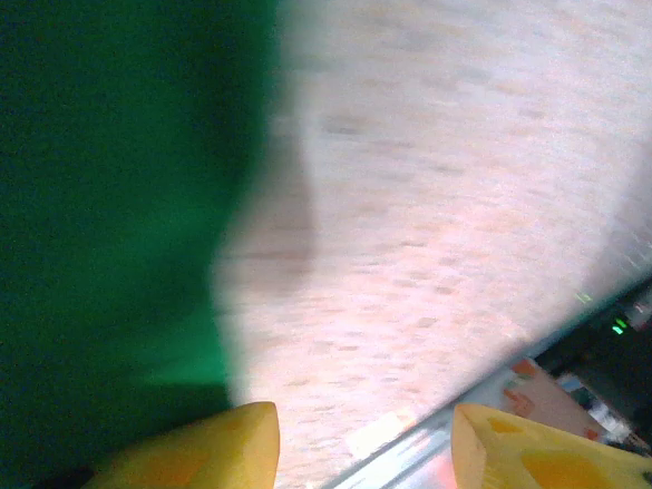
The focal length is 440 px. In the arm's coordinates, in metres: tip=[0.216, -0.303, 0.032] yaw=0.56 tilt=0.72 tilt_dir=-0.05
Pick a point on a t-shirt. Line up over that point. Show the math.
T-shirt: pixel (112, 222)
Spot straight below the gripper: (304, 344)
Error right in the image ≈ -0.023 m
Error up in the image ≈ 0.054 m
Image right, in the arm's axes = (cos(yaw), sin(yaw)) = (cos(0.56), sin(0.56)) = (0.847, 0.531)
Image up, in the arm's axes = (-sin(yaw), cos(yaw)) = (-0.531, 0.847)
Move = error right × image right + error up × image up = -0.023 × (0.847, 0.531) + 0.054 × (-0.531, 0.847) = (-0.048, 0.034) m
Target = tip + move = (0.216, -0.303) + (-0.048, 0.034) = (0.168, -0.269) m
Distance to move = √((-0.048)² + 0.034²) = 0.059 m
Lined up before the move (within 0.02 m)? 0.059 ≥ 0.02, so no
